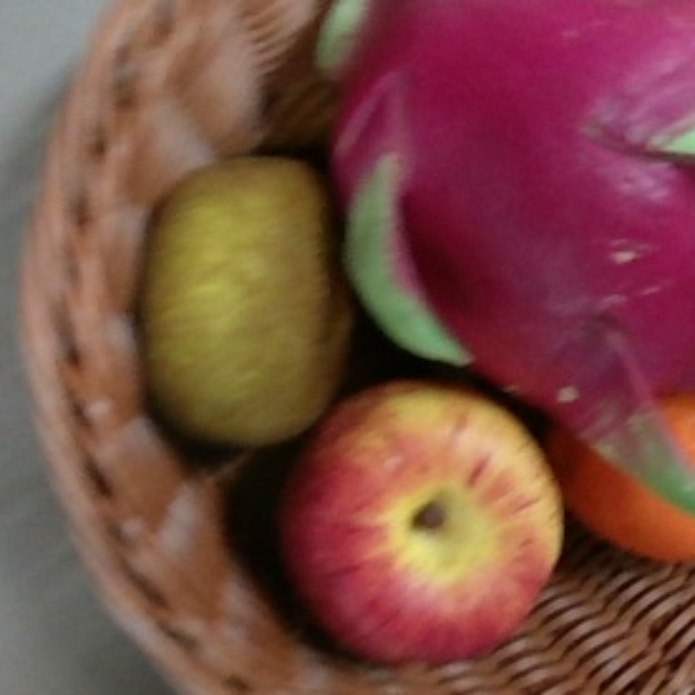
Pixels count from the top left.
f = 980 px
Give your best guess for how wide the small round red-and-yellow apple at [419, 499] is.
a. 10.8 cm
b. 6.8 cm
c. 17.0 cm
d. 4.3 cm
b
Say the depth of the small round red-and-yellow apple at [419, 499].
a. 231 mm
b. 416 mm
a
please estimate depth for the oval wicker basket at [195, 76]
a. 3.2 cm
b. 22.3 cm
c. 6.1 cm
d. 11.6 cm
b
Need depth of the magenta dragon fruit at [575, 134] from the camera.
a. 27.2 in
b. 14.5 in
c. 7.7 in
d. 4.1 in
c
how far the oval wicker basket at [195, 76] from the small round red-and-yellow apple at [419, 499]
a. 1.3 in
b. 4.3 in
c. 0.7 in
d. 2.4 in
b
